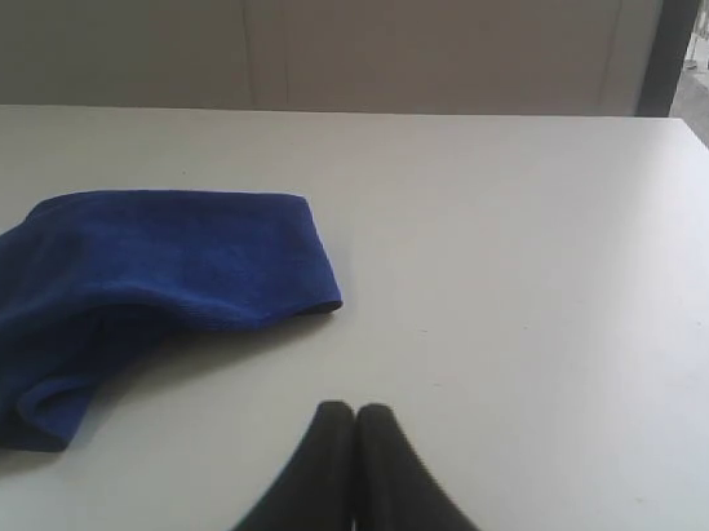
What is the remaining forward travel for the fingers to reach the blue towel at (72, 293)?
213 mm
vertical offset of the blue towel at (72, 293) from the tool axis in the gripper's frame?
Down: 50 mm
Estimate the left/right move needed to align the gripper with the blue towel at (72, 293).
Left: 144 mm
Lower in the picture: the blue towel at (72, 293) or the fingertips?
The fingertips
